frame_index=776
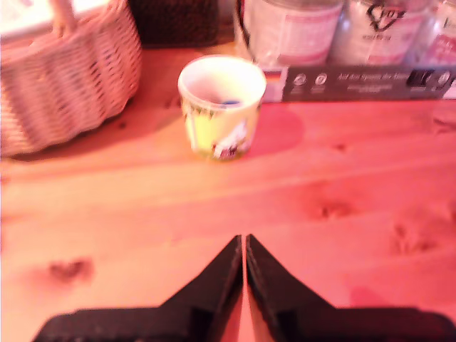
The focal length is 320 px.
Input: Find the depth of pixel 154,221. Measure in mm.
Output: 293 millimetres
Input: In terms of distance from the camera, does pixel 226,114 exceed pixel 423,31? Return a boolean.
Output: False
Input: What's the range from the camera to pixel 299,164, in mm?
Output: 347 millimetres
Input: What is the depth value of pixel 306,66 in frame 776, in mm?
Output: 376 millimetres
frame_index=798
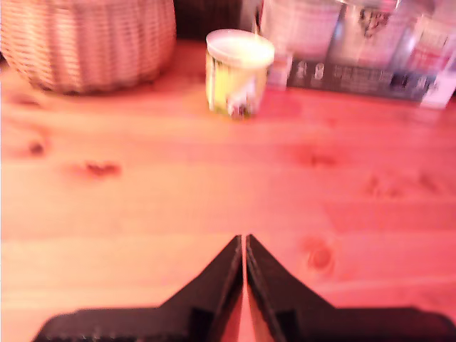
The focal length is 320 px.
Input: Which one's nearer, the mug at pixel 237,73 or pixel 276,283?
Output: Pixel 276,283
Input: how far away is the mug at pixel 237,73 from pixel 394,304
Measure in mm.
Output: 271 millimetres
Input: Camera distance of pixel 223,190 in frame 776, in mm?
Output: 320 millimetres
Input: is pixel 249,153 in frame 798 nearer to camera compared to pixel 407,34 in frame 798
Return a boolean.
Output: True
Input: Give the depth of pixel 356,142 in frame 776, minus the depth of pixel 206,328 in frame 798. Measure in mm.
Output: 314 millimetres
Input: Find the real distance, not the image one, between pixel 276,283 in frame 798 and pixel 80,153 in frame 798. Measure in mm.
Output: 302 millimetres
